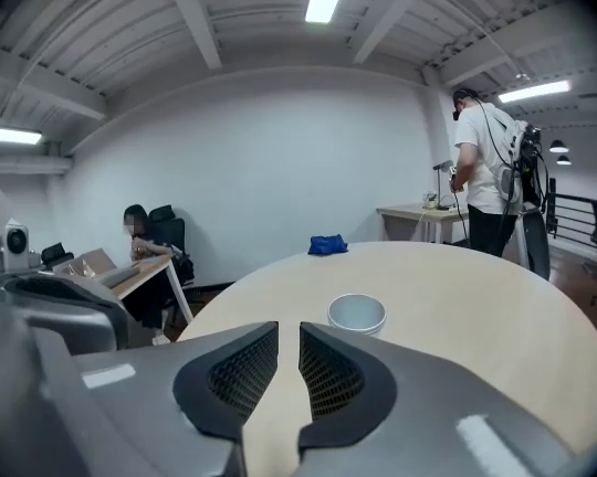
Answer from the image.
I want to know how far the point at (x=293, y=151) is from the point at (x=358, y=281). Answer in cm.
157.2 cm.

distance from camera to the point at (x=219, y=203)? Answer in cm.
163.6 cm.

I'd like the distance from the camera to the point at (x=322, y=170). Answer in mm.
1701 mm.

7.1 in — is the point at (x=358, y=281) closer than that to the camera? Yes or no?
No.

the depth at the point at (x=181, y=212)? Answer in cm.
158.7 cm.

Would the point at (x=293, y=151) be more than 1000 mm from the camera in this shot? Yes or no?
Yes.

